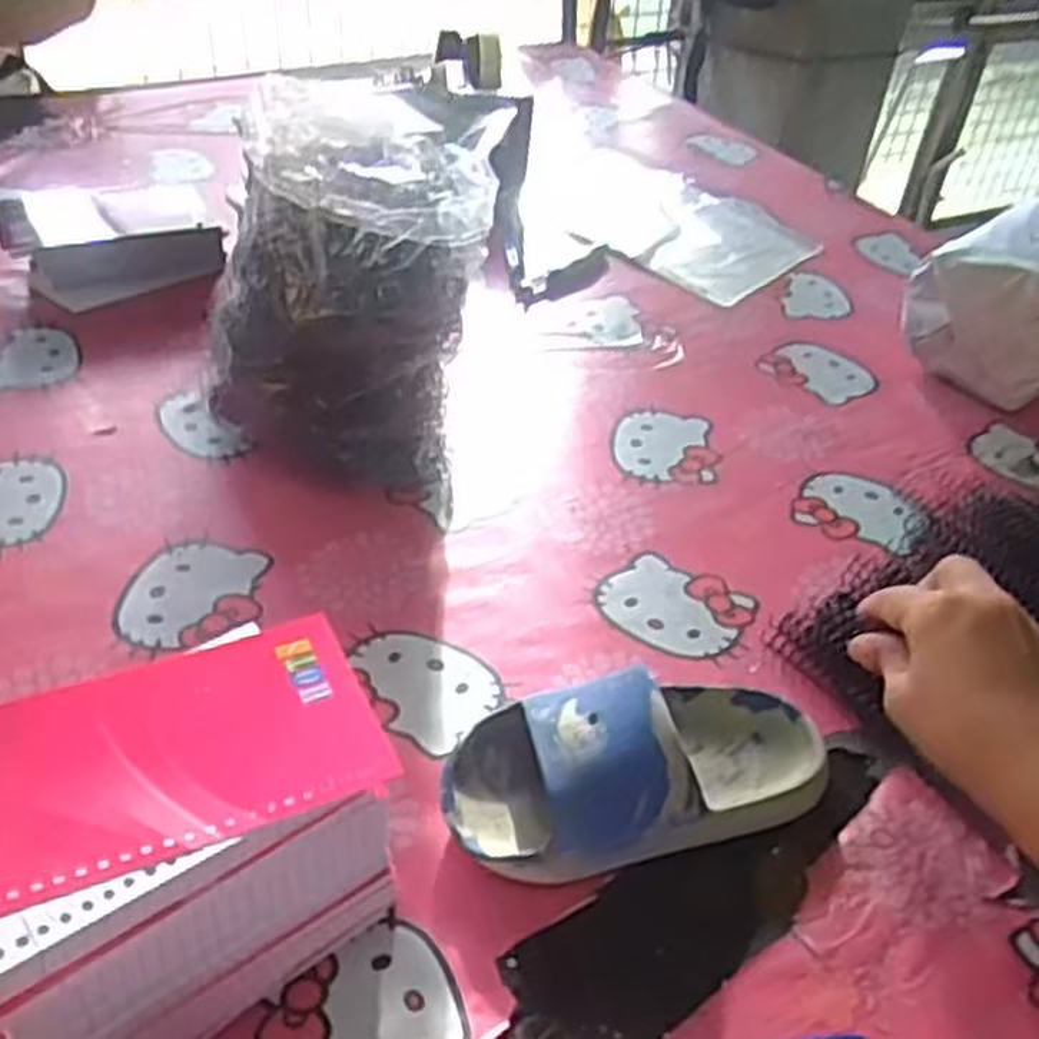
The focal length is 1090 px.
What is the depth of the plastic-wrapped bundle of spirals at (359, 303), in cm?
64.5
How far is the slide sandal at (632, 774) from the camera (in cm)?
48.3
